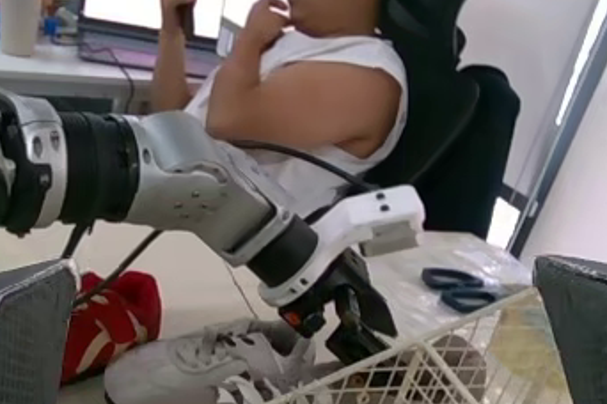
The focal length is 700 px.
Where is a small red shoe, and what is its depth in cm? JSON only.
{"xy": [116, 319], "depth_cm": 51.8}
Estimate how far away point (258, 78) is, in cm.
111.2
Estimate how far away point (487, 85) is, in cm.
104.5
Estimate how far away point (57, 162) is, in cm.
33.7
